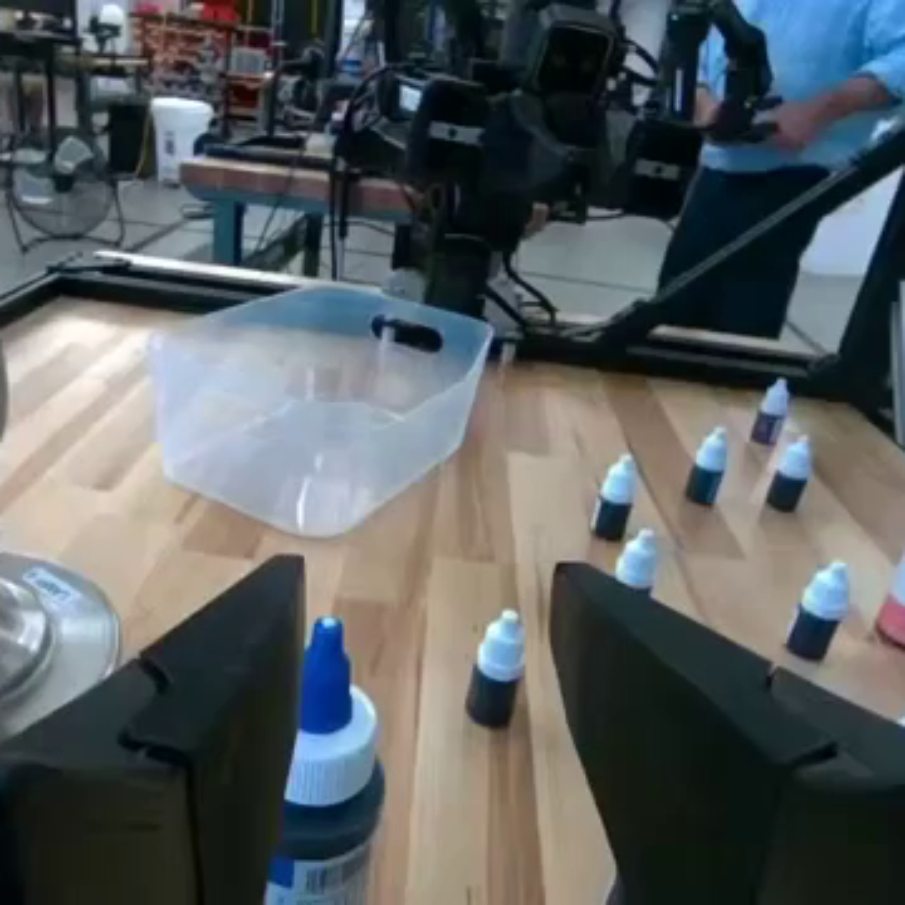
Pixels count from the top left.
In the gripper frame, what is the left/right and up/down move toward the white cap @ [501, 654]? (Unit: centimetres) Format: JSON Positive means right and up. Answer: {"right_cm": 3.9, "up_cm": -12.1}
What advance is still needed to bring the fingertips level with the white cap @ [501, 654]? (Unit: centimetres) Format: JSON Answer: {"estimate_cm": 17.2}
